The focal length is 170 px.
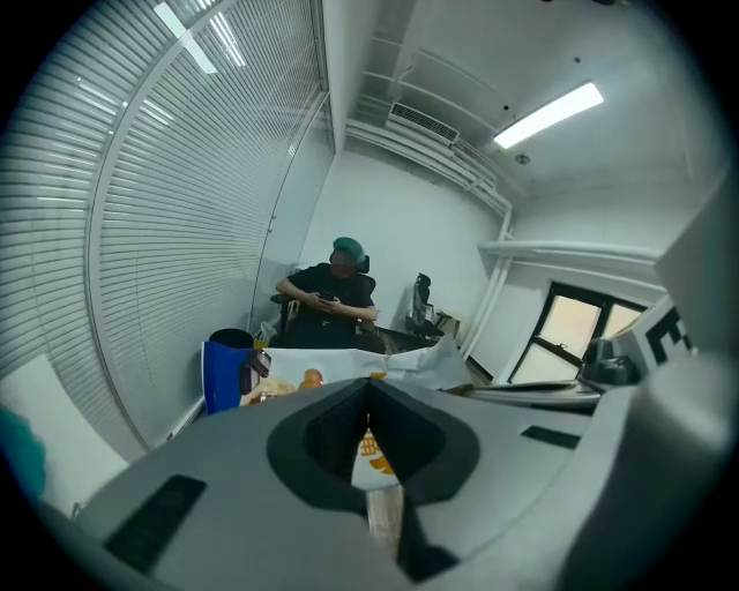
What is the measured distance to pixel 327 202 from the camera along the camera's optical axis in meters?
2.160

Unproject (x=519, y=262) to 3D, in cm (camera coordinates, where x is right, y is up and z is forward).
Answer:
(246.1, 52.1, 229.4)

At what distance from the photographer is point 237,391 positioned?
96 millimetres

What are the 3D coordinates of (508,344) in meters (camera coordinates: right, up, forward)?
(2.157, -0.773, 2.194)

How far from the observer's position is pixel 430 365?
14.1 centimetres

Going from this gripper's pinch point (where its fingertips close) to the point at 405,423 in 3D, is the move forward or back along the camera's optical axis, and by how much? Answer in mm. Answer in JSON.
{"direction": "back", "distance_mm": 42}

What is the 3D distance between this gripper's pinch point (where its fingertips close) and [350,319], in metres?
0.980

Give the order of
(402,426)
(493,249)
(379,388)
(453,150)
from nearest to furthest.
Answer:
(402,426), (379,388), (453,150), (493,249)

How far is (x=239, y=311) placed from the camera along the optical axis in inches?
41.99

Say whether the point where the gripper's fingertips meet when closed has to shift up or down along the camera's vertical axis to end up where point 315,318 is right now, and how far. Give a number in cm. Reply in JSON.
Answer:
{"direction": "down", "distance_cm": 8.8}

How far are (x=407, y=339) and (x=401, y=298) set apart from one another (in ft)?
2.341

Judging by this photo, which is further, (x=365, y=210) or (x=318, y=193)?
(x=365, y=210)

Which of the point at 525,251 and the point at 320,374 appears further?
the point at 525,251

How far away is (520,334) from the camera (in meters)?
2.060

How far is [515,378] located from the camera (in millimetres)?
2034

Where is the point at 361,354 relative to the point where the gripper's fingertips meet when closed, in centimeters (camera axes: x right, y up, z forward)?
(-1.3, 0.3, 3.1)

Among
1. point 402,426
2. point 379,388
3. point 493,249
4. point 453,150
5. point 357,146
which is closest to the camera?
point 402,426

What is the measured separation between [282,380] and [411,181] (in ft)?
9.468

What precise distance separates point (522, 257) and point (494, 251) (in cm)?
47.2

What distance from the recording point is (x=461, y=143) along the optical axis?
1705 mm

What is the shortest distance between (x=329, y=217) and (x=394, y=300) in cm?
153.4

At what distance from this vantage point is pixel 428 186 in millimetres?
2347

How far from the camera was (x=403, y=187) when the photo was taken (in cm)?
229.5

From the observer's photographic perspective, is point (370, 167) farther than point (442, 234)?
No

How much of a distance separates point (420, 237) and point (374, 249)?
744mm

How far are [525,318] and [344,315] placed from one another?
266.7 centimetres

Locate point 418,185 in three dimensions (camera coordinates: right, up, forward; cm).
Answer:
(75.8, 165.2, 231.9)
